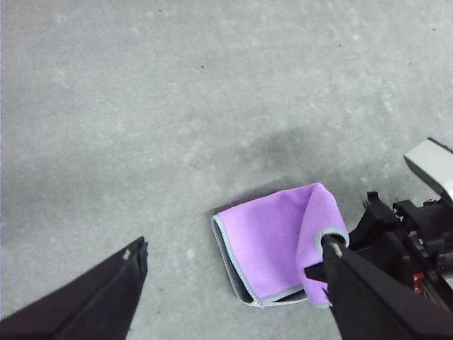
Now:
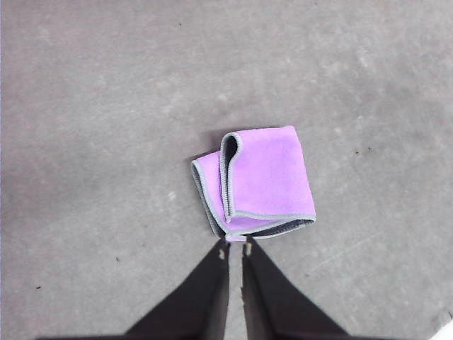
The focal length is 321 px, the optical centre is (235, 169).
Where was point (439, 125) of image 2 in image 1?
out of view
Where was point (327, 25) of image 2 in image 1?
[351, 68]
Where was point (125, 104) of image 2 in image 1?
[144, 152]
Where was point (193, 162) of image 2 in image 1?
[214, 217]
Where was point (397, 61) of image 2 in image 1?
[421, 105]
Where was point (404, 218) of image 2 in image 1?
hidden
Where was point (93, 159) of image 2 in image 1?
[107, 214]
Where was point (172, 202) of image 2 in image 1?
[190, 261]
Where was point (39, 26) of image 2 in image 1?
[56, 67]
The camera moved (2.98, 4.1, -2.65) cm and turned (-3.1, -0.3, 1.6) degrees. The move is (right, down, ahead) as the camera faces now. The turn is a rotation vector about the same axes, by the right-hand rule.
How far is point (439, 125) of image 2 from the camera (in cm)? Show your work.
Same point in image 1: out of view, so can't triangulate
Depth by eye ≈ 53.0 cm
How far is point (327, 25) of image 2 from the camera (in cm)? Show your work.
Same point in image 1: (351, 68)
Lens distortion: small
Without the rotation = (351, 68) rotated by (3.1, 0.3, -1.6) degrees = (352, 45)
Parallax in x = 352 − 327 = 25 px
Pixels from centre = 352 − 235 = 117 px
Depth = (focal length × move right − pixels from centre × move ahead) / parallax = (321 × 2.98 − 117 × (-2.65)) / 25 = (956.58 − (-310.05)) / 25 = 1266.63 / 25 = 50.7 cm
